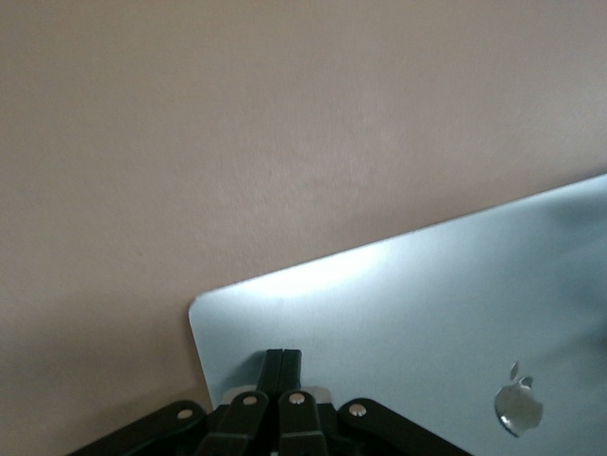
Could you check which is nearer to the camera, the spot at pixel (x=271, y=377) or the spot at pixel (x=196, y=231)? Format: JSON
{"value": "spot at pixel (x=271, y=377)"}
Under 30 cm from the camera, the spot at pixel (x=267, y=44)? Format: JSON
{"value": true}
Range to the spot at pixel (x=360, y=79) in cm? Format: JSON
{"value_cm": 20.4}
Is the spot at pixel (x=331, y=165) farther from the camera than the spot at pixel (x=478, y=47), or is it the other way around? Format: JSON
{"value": "spot at pixel (x=478, y=47)"}
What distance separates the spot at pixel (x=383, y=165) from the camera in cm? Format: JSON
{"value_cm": 20.3}
